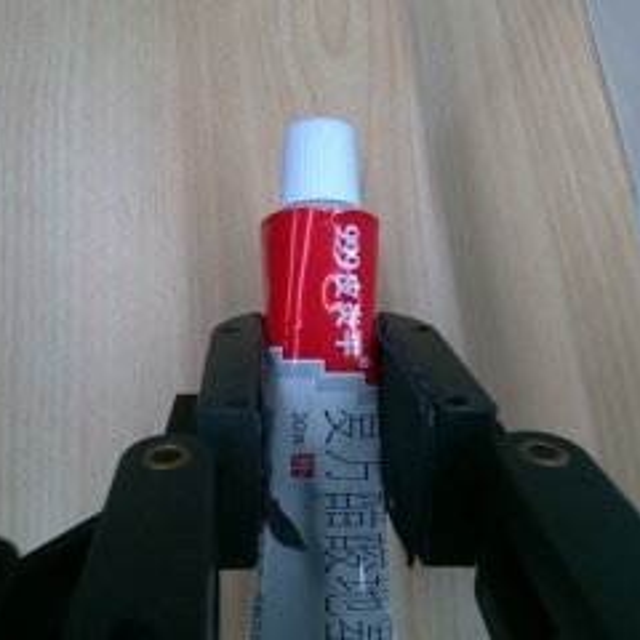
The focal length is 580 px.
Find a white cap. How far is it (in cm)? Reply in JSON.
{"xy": [321, 164], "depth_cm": 10.2}
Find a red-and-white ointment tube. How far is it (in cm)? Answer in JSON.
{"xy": [321, 286], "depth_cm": 9.3}
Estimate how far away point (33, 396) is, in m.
0.13
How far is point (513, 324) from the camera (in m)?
0.14
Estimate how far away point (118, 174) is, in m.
0.15
